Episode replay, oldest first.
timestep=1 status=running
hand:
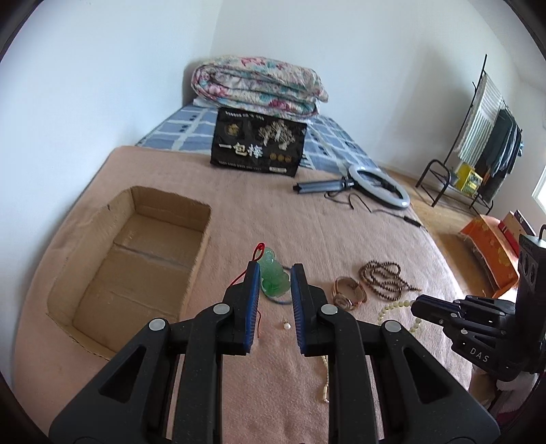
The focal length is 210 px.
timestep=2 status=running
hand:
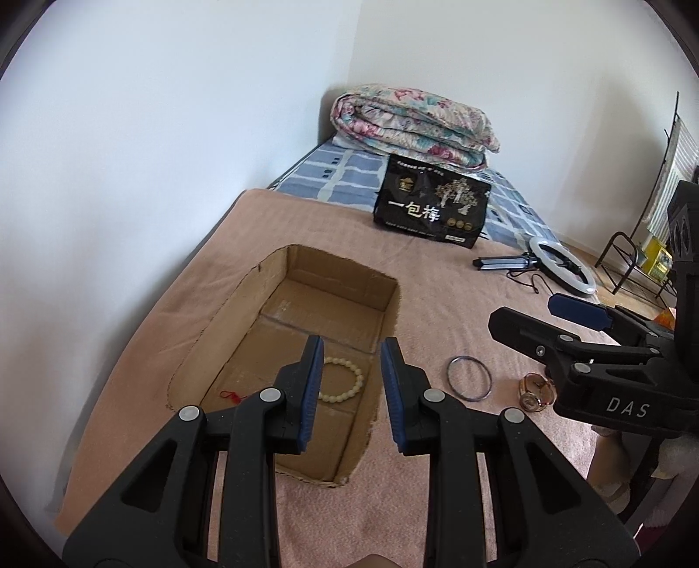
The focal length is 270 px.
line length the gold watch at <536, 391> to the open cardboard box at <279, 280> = 411 mm
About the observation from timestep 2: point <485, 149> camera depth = 974 mm
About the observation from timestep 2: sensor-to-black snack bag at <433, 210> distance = 524 mm
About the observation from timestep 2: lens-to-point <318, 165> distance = 857 mm
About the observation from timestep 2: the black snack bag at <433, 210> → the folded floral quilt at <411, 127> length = 675 mm
